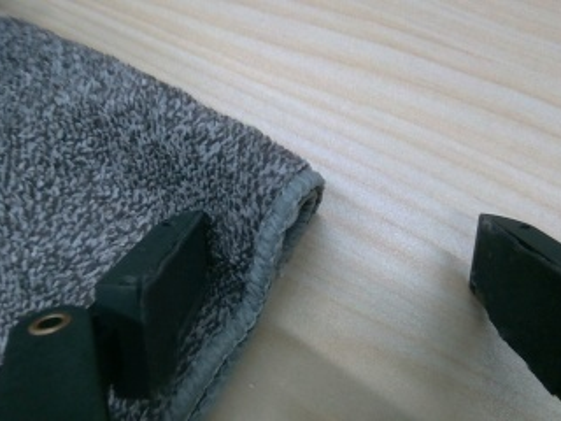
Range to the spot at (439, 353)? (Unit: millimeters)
Approximately 97 millimeters

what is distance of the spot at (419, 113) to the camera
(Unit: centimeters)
Approximately 12.8 centimeters

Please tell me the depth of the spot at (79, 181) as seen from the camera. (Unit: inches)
Approximately 3.7 inches

